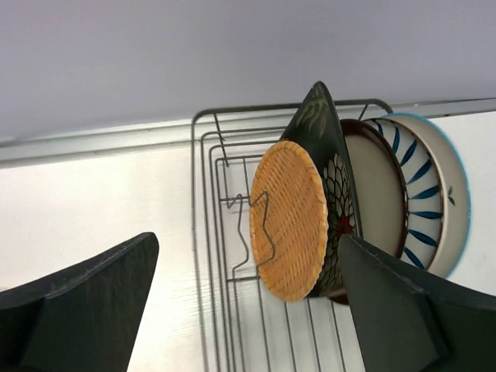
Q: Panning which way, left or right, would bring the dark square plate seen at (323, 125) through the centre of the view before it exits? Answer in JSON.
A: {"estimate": "right"}
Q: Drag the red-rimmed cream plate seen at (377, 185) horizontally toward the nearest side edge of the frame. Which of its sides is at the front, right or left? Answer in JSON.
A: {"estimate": "right"}
